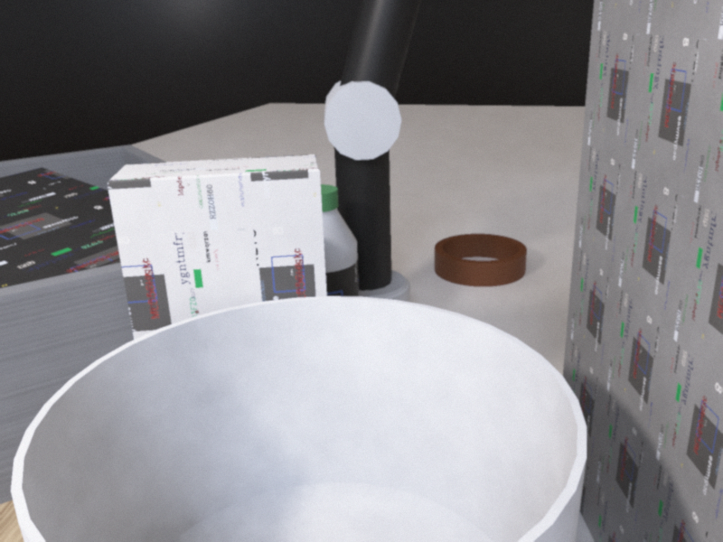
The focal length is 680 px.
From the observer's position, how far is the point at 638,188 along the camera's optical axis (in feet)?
0.882

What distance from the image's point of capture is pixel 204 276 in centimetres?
33.8

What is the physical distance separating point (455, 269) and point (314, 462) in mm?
320

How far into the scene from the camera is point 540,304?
0.606 meters

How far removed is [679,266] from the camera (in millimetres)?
239

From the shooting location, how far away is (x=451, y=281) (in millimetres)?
662

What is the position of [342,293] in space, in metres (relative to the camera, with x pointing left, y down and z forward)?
(0.014, 0.016, 0.489)

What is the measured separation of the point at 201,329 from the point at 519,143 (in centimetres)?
109.7

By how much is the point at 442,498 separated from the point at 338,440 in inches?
2.48

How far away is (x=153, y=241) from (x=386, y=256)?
25.9cm

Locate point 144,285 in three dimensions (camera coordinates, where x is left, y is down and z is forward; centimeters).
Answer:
(10.8, 0.7, 33.6)

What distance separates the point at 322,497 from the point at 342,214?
0.243m

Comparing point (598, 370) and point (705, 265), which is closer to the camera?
point (705, 265)

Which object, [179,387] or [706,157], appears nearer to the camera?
[706,157]

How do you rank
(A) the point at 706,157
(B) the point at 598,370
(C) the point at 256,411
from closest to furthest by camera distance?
(A) the point at 706,157
(B) the point at 598,370
(C) the point at 256,411

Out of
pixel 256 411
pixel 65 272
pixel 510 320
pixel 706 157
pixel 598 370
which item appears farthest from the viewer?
pixel 510 320

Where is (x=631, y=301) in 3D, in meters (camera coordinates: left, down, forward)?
(-0.112, 0.013, 0.281)

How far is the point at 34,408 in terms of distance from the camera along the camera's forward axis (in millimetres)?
374

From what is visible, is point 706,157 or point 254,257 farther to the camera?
point 254,257

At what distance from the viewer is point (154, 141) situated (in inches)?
58.08

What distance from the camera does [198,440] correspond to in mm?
342

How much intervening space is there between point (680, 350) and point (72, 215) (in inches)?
17.44

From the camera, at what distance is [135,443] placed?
1.021ft
